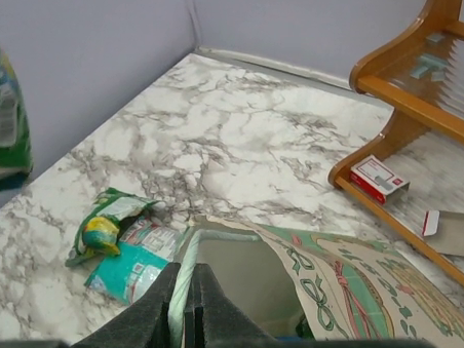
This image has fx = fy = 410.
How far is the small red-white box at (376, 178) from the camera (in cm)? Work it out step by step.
True size: about 6.8 cm
Edge pixels: (356, 164), (398, 195)
Size in pixels = sqrt((398 - 356)^2 + (195 - 164)^2) = 52 px
Distance from the camera = focal length * true size / size in pixels = 410 * 6.8 / 52 = 53.6 cm
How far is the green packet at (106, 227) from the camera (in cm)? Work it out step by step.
True size: about 12.8 cm
Edge pixels: (80, 263), (130, 194)
Size in pixels = sqrt((130 - 80)^2 + (263 - 194)^2) = 85 px
Distance from the camera = focal length * true size / size in pixels = 410 * 12.8 / 85 = 61.7 cm
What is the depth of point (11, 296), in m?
0.628
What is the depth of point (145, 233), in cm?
56.6
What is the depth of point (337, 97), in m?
0.680
